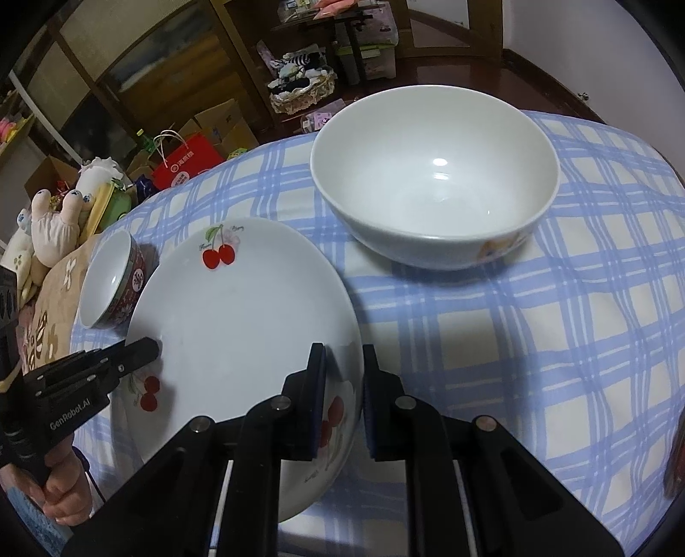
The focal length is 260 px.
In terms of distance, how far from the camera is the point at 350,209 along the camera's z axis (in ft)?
0.502

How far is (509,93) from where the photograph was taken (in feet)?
2.955

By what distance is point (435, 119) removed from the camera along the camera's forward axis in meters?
0.147

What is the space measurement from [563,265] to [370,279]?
125mm

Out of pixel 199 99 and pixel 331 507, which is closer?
pixel 331 507

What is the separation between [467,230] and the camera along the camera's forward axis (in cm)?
14.9

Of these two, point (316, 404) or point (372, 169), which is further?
point (372, 169)

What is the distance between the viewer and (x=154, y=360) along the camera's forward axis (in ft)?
0.540

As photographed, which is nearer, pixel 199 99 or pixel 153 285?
pixel 153 285

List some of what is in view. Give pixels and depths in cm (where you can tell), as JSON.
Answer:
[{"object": "small red-patterned bowl", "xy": [111, 283]}, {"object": "plain white bowl", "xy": [433, 184], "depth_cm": 16.9}]

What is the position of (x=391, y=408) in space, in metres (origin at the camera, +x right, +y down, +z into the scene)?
(0.016, 0.040, 0.078)

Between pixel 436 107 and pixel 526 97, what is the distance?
4.781ft

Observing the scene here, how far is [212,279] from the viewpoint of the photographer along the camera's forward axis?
177 mm

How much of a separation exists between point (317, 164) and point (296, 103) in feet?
3.162

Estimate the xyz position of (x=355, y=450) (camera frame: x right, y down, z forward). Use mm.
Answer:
(7, 84, 114)

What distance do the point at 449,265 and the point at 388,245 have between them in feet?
0.093

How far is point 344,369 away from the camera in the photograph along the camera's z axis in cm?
10.9

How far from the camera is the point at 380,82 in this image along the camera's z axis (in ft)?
3.445
